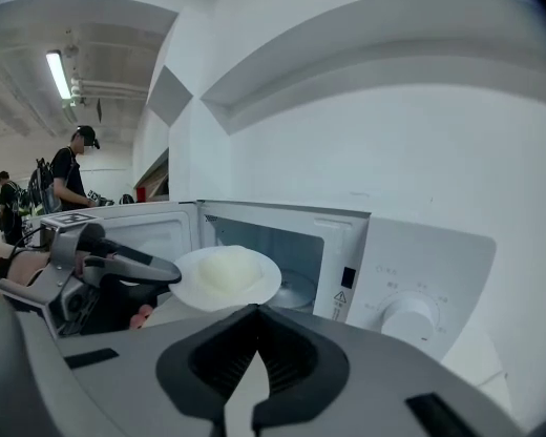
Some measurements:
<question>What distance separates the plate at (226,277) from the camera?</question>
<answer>approx. 173 millimeters</answer>
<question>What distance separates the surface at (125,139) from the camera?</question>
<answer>approx. 3274 millimeters</answer>
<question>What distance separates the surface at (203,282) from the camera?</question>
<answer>approx. 169 millimeters</answer>
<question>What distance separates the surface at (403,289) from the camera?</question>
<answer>approx. 92 millimeters</answer>
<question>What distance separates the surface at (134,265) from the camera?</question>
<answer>approx. 127 millimeters</answer>
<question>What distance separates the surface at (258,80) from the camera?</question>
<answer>approx. 522 millimeters</answer>
